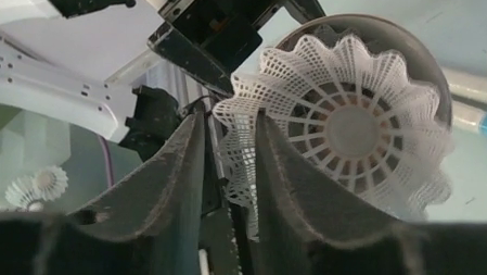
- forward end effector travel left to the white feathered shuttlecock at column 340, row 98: 0.8 in
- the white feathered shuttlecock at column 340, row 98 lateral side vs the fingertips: Right
